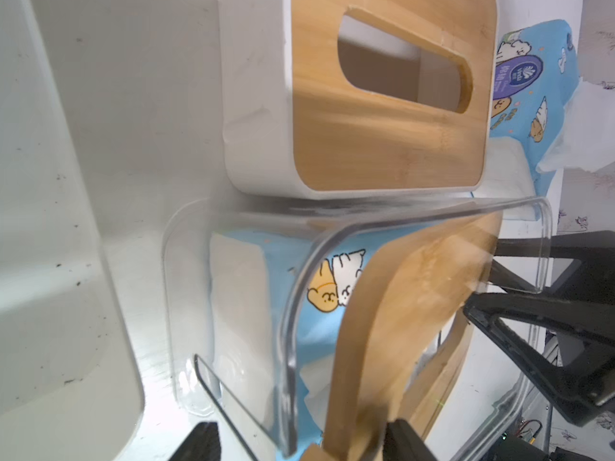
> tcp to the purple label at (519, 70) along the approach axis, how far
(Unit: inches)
approx. 10.4in
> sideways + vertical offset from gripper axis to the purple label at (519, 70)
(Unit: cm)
right: 19.2cm, then up: 9.4cm
